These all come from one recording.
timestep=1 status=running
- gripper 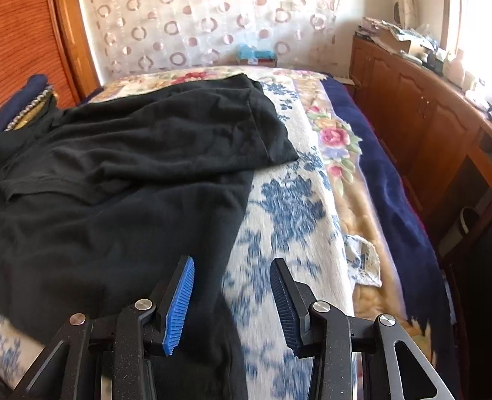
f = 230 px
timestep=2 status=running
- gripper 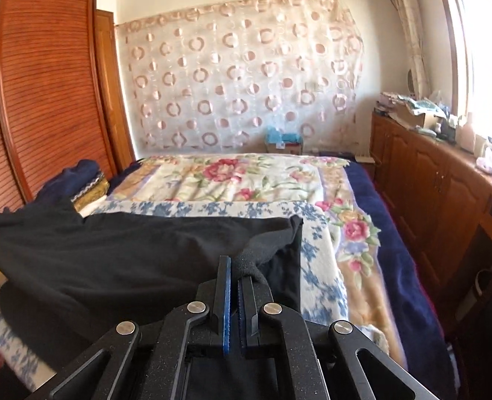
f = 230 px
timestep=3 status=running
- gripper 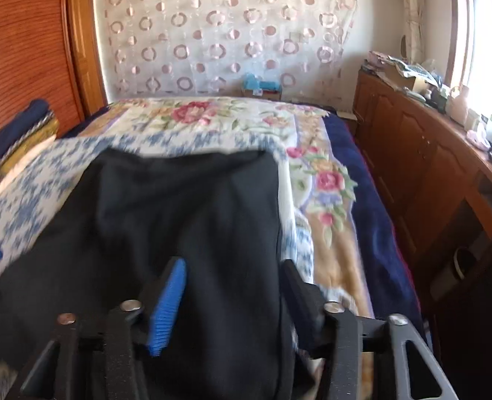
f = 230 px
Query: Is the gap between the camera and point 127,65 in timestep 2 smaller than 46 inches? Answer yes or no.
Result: no
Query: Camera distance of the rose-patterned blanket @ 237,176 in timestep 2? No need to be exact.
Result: 47 inches
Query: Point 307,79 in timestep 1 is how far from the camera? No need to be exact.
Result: 44 inches
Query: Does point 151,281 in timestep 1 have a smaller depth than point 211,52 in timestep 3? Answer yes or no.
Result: yes
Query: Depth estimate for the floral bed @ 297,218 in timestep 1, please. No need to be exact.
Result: 7 inches
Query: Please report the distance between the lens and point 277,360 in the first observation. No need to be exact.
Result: 4 inches
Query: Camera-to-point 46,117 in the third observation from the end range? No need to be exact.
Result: 11 inches
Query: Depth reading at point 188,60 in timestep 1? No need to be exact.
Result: 68 inches
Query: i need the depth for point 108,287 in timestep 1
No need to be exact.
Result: 5 inches
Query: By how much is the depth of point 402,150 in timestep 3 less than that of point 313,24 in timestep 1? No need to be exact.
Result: 12 inches
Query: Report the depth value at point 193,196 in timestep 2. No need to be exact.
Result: 41 inches
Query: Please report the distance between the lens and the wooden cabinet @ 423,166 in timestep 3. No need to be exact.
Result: 36 inches
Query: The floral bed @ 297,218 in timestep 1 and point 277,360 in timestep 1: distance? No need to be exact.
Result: 4 inches
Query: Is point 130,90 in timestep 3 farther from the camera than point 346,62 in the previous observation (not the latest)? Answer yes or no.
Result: yes
